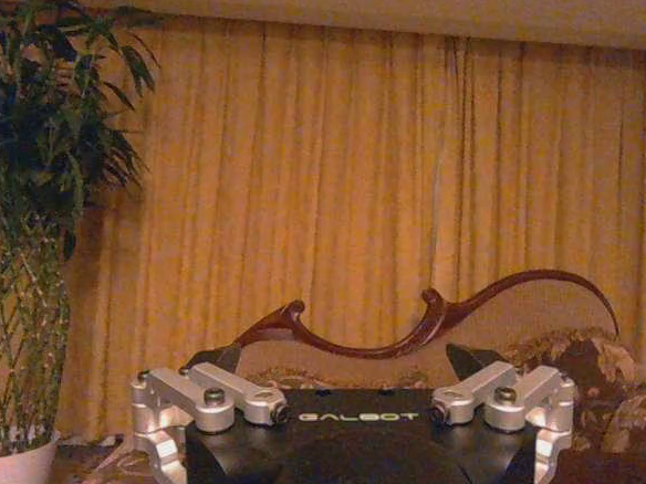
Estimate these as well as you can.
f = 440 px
Query: What's the z-distance of the potted plant at pixel [28, 234] from the camera, in m?
Result: 1.59
Query: What's the z-distance of the spot at [613, 60] from the camera, in m?
Result: 2.47
Query: What's the z-distance of the sofa at pixel [597, 379] from the camera, in m?
Result: 1.49
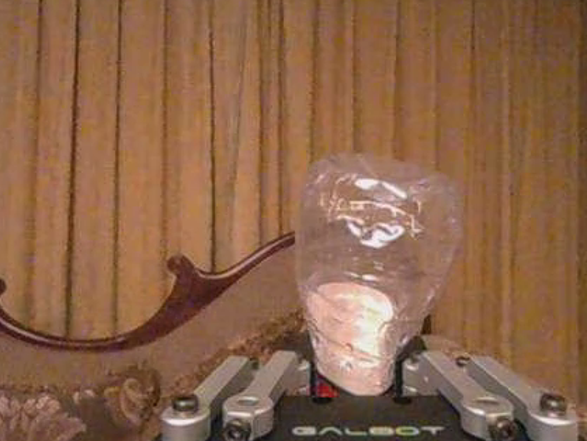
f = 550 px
Query: What's the z-distance of the spot at [496, 120] from the camera, in m?
Result: 2.40
Query: What's the z-distance of the spot at [509, 4] from the camera, in m?
Result: 2.43
Query: What's the z-distance of the spot at [496, 69] from the camera, in m?
Result: 2.41
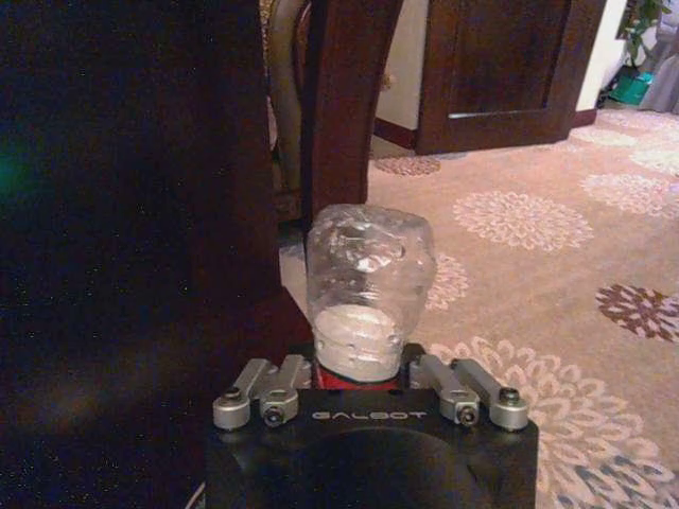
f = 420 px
Query: What's the z-distance of the spot at [617, 280] from the camera, in m?
Result: 1.08
Query: What's the z-distance of the spot at [678, 373] from the camera, in m?
Result: 0.81
Query: What's the z-distance of the spot at [516, 237] from the camera, in m?
Result: 1.27
